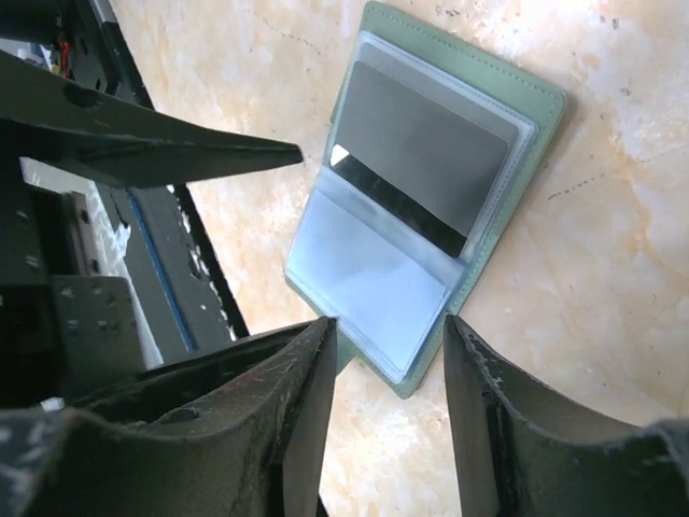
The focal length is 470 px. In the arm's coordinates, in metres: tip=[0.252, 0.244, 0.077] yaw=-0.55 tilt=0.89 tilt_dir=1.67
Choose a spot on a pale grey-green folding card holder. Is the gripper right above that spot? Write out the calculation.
Pale grey-green folding card holder: pixel (444, 124)
Where the gripper would land: (481, 285)
Offset right in the image ≈ -0.014 m
Offset up in the image ≈ 0.067 m
Image right, in the arm's axes = (cos(yaw), sin(yaw)) = (cos(-0.55), sin(-0.55)) = (0.853, -0.523)
Image up, in the arm's axes = (-sin(yaw), cos(yaw)) = (0.523, 0.853)
Move = offset right * image right + offset up * image up = -0.014 * (0.853, -0.523) + 0.067 * (0.523, 0.853) = (0.023, 0.064) m
Target = tip + move = (0.252, 0.244) + (0.023, 0.064) = (0.275, 0.308) m
Distance to move = sqrt(0.023^2 + 0.064^2) = 0.068 m
Lined up (within 0.02 m)? 0.068 >= 0.02, so no
